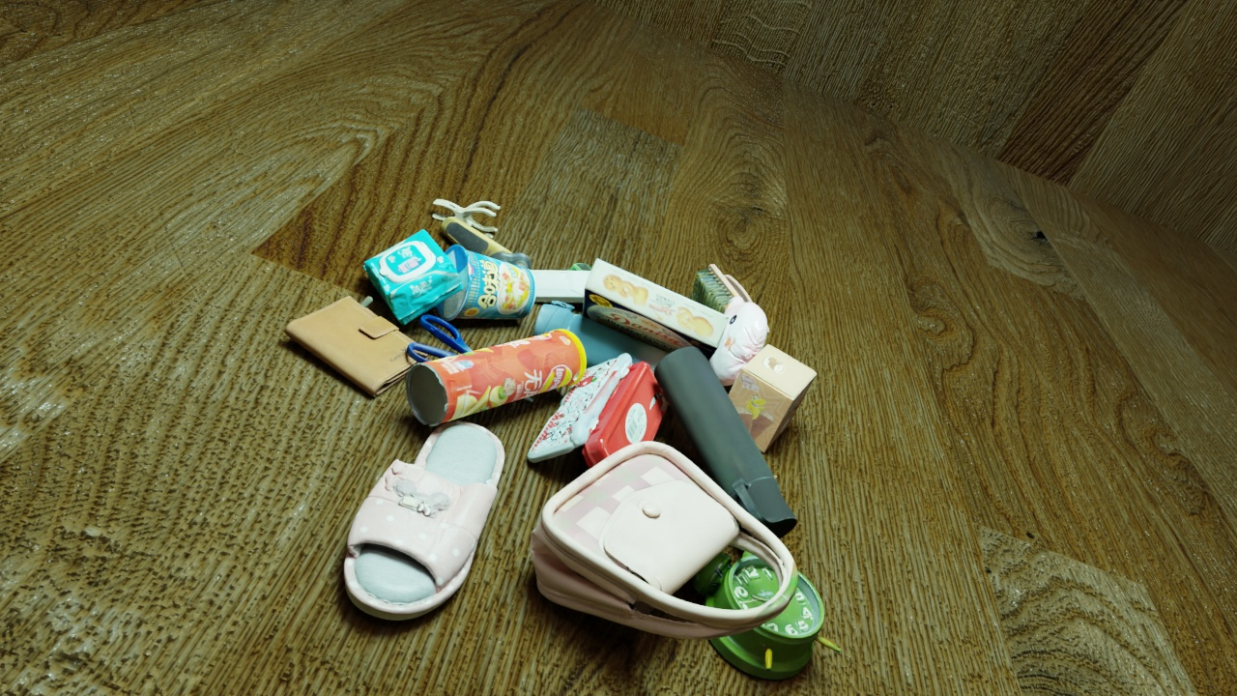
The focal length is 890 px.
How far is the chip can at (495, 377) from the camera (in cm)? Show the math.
Opposite edges: (406, 399), (586, 354)
True size parallel to the image plane: about 21.1 cm
Size in the image = sqrt((586 - 406)^2 + (399 - 354)^2) = 186 px
Depth = focal length * true size / size in the image = 890 * 21.1 / 186 = 101.0 cm
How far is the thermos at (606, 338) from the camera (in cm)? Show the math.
Opposite edges: (540, 307), (655, 365)
True size parallel to the image plane: about 16.8 cm
Size in the image = sqrt((655 - 540)^2 + (365 - 307)^2) = 129 px
Depth = focal length * true size / size in the image = 890 * 16.8 / 129 = 115.9 cm
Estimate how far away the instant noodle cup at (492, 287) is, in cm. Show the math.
Opposite edges: (437, 305), (533, 304)
True size parallel to the image plane: about 12.5 cm
Size in the image = sqrt((533 - 437)^2 + (305 - 304)^2) = 96 px
Depth = focal length * true size / size in the image = 890 * 12.5 / 96 = 115.9 cm
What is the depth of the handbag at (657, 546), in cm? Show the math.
Opposite edges: (529, 551), (790, 551)
True size parallel to the image plane: about 24.5 cm
Size in the image = 790 - 529 = 261 px
Depth = focal length * true size / size in the image = 890 * 24.5 / 261 = 83.5 cm
